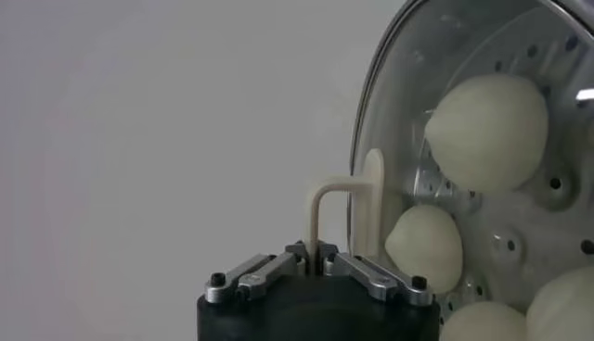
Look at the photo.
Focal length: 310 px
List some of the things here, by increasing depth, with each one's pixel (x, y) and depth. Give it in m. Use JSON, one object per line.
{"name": "white steamed bun", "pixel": [489, 132], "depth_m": 0.178}
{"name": "white steamed bun", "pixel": [425, 241], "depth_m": 0.251}

